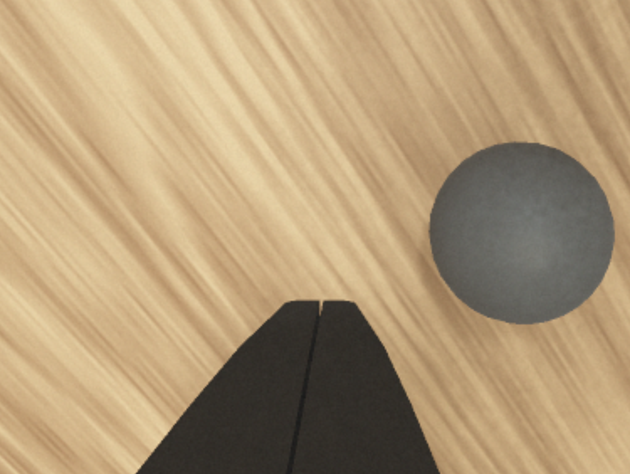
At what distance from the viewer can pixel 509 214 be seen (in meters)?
0.11

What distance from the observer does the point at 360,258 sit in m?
0.16

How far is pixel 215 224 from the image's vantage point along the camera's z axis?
15.7 centimetres

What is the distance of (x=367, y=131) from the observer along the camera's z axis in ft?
0.47

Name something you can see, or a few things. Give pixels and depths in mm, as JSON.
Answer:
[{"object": "ball", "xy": [521, 232], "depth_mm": 110}]

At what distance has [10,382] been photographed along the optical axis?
18.1 cm

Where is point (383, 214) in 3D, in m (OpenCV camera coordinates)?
(0.018, -0.006, 0.151)

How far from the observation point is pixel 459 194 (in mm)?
119

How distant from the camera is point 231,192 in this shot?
0.15 m

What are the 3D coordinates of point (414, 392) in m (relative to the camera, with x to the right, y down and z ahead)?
(0.028, 0.043, 0.172)

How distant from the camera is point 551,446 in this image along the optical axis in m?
0.17
